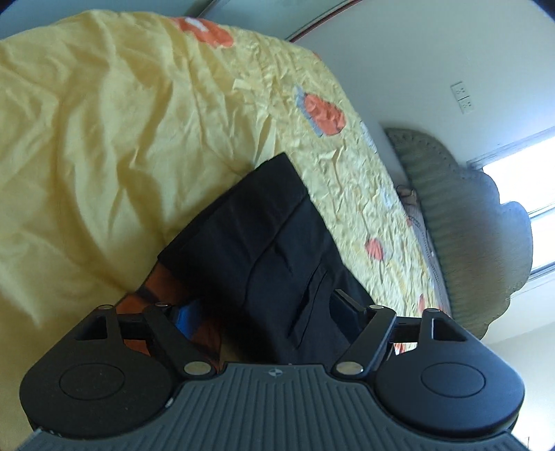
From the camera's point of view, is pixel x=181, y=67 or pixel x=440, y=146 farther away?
Of the two, pixel x=440, y=146 and pixel x=181, y=67, the farther is pixel x=440, y=146.
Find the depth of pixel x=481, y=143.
Pixel x=481, y=143 appears at a camera distance of 111.0cm.
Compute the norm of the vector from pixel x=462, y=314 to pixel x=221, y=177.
The direct distance between pixel x=462, y=314 and pixel x=221, y=177 works out to 229.4cm.
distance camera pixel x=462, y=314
Measured from the camera, pixel x=462, y=314 is 165.7cm away.
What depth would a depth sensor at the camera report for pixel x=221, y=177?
Pixel x=221, y=177 lies at roughly 20.1cm from the camera.
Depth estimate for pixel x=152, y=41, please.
The depth at pixel x=152, y=41 is 16.2cm.
